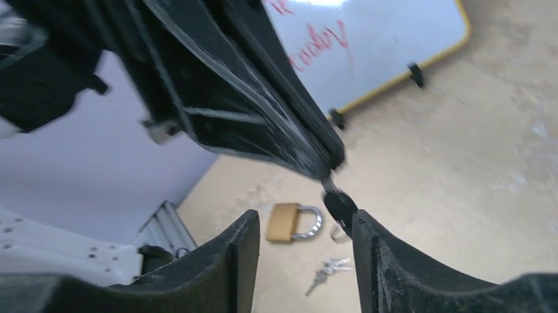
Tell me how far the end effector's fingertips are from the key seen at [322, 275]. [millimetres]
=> Looks like 354 mm.
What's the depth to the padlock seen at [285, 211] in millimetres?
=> About 559 mm.
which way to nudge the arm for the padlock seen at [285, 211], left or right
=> Left, no doubt.
